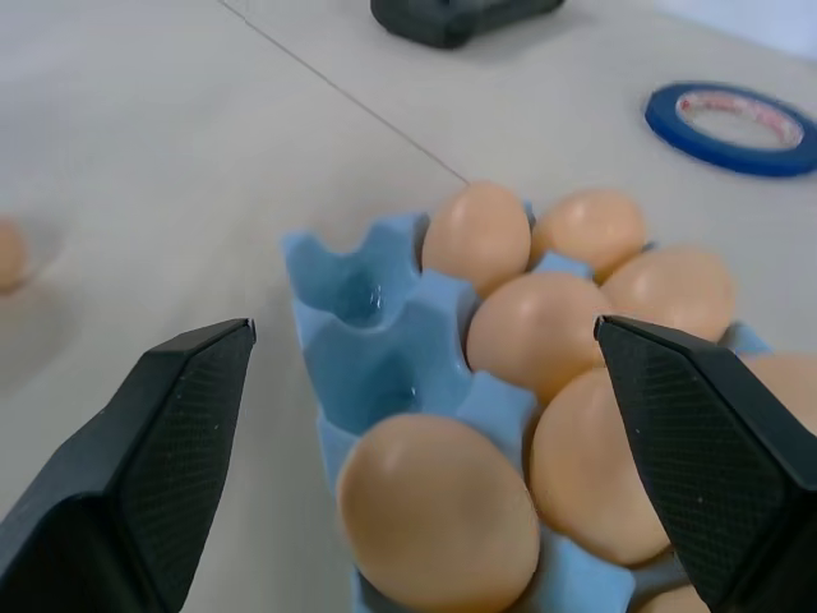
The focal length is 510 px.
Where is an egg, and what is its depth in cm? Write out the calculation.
Location: (441, 524)
Edges: (340, 513), (535, 513)
Apparent span = 535 − 340 = 195 px
Real span ≈ 4.7 cm
Depth = focal length × real span / apparent span = 510 × 4.7 / 195 = 12.3 cm
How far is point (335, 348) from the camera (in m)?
0.17
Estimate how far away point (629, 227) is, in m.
0.21
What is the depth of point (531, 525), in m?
0.12
